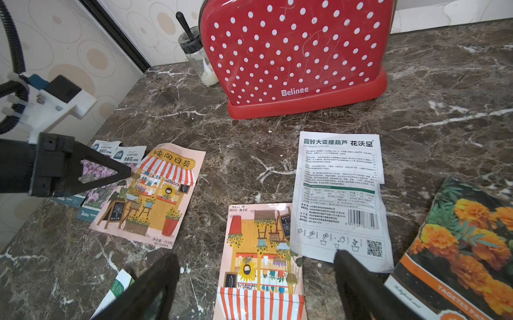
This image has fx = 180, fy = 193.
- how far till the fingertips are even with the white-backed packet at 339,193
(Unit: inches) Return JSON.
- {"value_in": 5.2}
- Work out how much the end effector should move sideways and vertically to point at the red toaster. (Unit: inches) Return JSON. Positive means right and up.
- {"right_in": 2.0, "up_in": 3.8}
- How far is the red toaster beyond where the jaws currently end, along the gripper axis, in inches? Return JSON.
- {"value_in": 8.4}
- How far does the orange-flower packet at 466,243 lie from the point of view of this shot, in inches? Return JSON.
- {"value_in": 7.0}
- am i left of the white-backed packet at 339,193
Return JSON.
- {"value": true}
